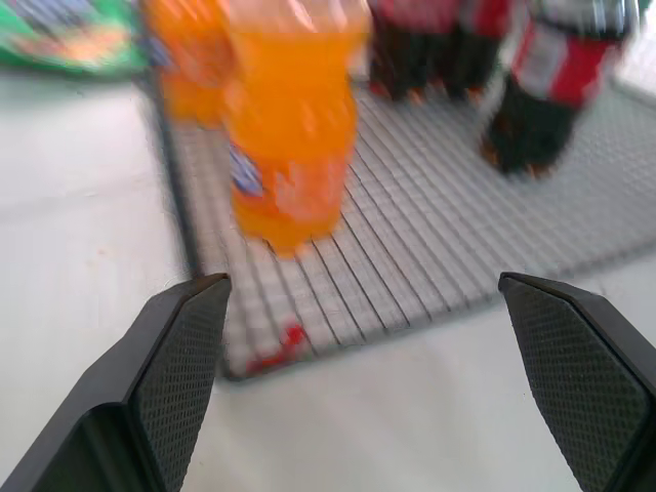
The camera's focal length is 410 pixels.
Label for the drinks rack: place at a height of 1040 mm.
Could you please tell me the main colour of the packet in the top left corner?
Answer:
Bright green
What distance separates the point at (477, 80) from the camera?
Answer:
Approx. 36.4cm
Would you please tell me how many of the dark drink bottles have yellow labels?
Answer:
None of them do, as the labels on the dark drink bottles are red.
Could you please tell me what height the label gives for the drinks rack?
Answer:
The label gives a height of 1040 mm for the drinks rack.
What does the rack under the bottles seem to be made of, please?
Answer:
The rack seems to be made of metal wire.
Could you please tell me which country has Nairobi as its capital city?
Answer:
Kenya
